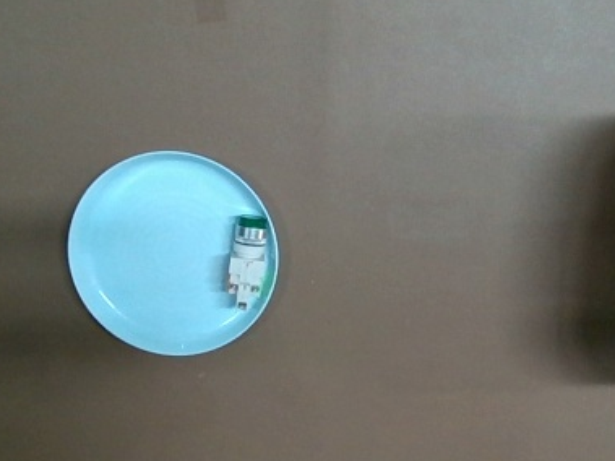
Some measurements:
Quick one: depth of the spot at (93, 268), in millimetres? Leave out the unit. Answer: 564
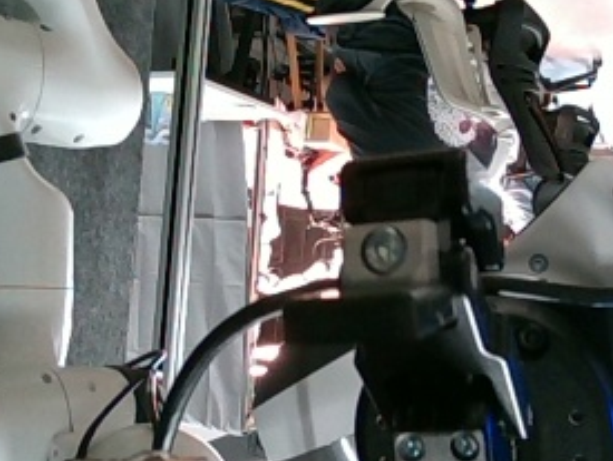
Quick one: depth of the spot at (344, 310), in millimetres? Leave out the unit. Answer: 234
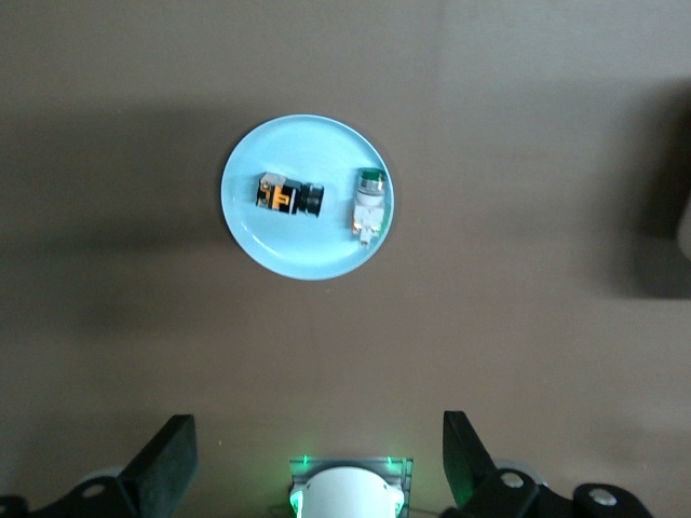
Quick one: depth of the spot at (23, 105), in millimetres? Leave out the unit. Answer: 423
